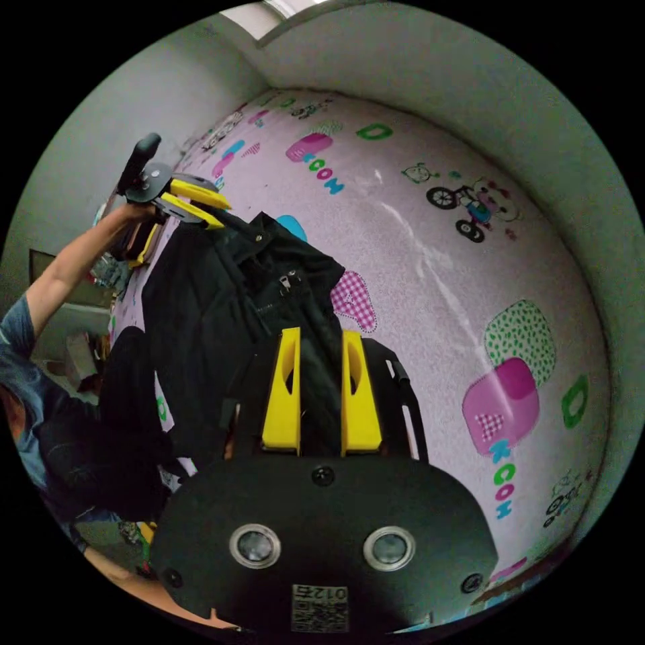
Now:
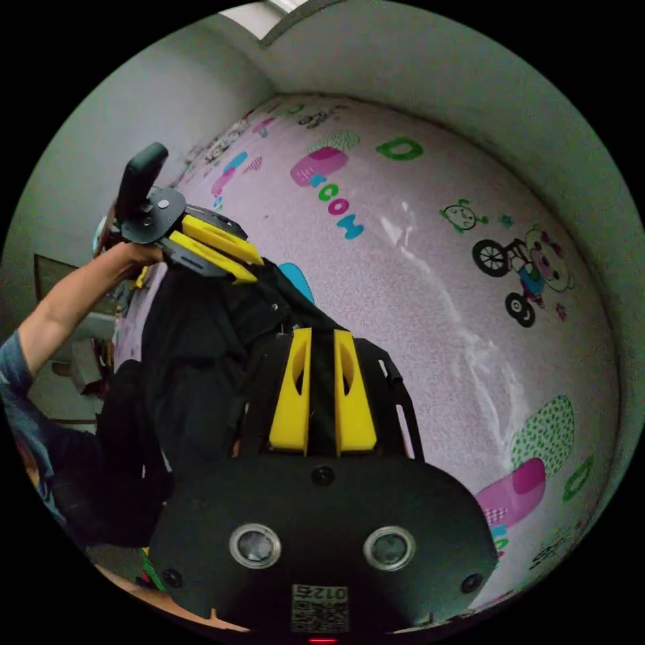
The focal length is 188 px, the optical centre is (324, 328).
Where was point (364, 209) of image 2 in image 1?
[344, 174]
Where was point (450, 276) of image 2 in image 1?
[409, 210]
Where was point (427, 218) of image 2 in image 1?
[391, 176]
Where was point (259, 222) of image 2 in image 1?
[259, 190]
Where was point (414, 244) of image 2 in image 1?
[382, 193]
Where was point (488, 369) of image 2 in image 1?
[447, 271]
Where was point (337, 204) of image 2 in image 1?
[324, 172]
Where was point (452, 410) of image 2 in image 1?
[422, 303]
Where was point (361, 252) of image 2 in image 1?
[342, 202]
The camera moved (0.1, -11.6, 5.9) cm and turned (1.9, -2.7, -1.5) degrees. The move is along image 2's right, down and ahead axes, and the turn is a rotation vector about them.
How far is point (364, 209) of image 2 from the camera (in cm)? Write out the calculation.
Same point in image 1: (344, 174)
Lens distortion: too large to triangulate
Estimated depth: about 25.5 cm
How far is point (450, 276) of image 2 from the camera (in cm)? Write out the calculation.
Same point in image 1: (409, 210)
Lens distortion: too large to triangulate
Estimated depth: about 19.6 cm
